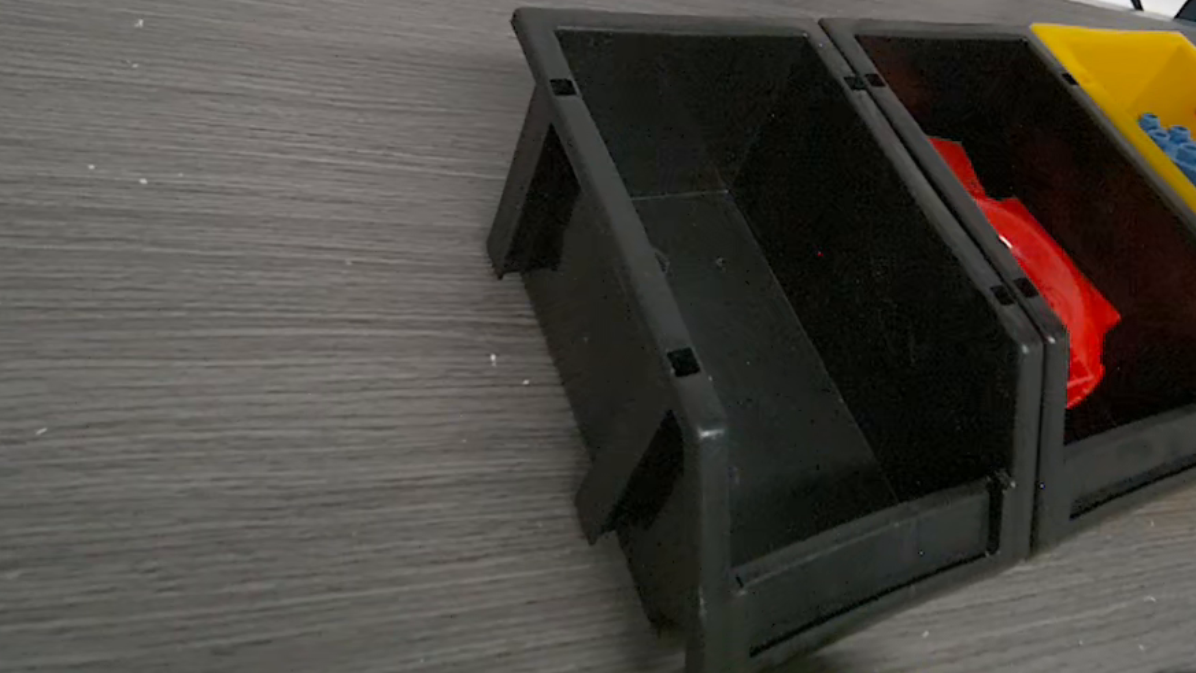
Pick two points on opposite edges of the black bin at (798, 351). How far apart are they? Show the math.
Real span ≈ 18.3 cm
Edges: (613, 16), (896, 608)
Apparent span = √((896 - 613)² + (608 - 16)²) = 656 px
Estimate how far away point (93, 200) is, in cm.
28.0
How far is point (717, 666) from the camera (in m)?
0.216
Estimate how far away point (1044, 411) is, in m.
0.271
